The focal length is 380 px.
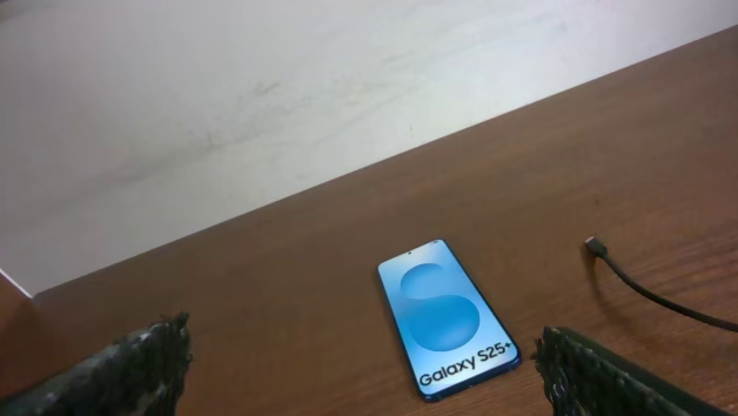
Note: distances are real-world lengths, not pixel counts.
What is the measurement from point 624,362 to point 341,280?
13.40 inches

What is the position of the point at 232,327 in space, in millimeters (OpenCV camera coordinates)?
(-143, 125, 397)

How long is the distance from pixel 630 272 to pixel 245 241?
465 mm

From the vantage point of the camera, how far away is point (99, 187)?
23.12 inches

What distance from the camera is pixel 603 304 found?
27.4 centimetres

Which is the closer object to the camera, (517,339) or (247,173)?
(517,339)

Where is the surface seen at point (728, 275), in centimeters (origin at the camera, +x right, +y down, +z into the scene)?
(24.9, 4.7, 26.1)

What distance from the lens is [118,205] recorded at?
0.60 meters

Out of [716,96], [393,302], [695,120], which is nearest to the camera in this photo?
[393,302]

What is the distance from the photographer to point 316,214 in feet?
1.79

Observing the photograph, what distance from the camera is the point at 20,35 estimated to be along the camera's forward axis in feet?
1.61

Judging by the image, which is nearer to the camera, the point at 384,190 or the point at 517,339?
the point at 517,339

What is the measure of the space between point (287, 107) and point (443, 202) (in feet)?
0.92

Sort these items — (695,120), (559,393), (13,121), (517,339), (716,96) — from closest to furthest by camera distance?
(559,393)
(517,339)
(695,120)
(716,96)
(13,121)

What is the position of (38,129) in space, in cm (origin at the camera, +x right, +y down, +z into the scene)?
(-47.2, -11.1, 54.1)

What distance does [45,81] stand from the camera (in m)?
0.52

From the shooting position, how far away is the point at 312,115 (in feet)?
1.92

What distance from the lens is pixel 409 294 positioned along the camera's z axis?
0.34m

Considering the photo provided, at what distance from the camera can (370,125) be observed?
23.78 inches

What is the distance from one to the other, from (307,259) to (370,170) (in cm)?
20.9

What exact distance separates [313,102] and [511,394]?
0.47m

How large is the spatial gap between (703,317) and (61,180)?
76.6 cm

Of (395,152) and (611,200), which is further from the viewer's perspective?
(395,152)
